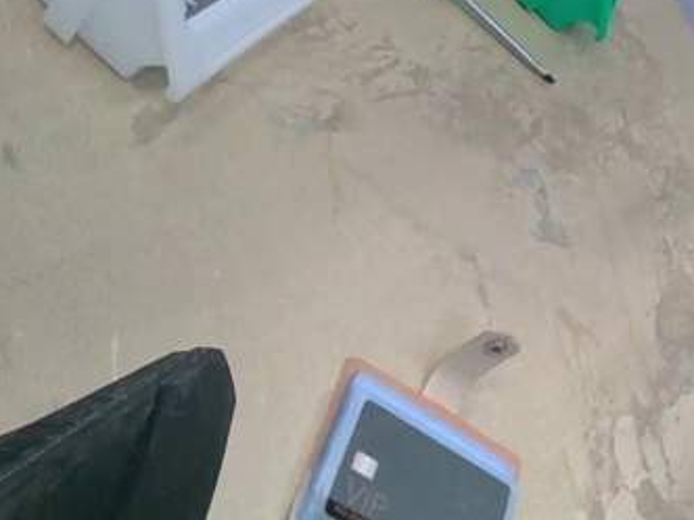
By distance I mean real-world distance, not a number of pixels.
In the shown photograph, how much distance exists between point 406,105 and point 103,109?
0.17 metres

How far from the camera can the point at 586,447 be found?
47.9 cm

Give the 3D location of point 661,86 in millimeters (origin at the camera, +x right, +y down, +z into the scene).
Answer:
(256, -141, 699)

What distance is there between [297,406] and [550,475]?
14.6cm

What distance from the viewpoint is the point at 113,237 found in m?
0.39

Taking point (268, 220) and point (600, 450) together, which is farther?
point (600, 450)

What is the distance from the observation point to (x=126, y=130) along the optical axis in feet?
1.35

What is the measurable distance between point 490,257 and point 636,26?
0.33m

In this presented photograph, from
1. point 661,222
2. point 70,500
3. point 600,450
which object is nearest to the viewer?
point 70,500

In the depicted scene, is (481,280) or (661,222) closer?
(481,280)

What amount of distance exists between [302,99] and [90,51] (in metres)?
0.10

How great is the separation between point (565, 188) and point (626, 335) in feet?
0.33

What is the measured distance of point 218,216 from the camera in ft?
1.37

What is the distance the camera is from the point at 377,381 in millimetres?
413

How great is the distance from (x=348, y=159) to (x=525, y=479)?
7.31 inches

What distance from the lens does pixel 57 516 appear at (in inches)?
3.96

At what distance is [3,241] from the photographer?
14.25 inches

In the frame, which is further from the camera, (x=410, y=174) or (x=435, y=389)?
(x=410, y=174)

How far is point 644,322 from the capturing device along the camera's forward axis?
0.55m

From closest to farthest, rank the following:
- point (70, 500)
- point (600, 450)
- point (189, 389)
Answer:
point (70, 500)
point (189, 389)
point (600, 450)

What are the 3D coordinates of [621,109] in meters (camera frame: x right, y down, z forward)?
(0.206, -0.113, 0.650)

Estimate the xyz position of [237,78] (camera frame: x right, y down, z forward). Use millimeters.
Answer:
(-51, -89, 457)

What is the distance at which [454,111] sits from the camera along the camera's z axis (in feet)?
1.77
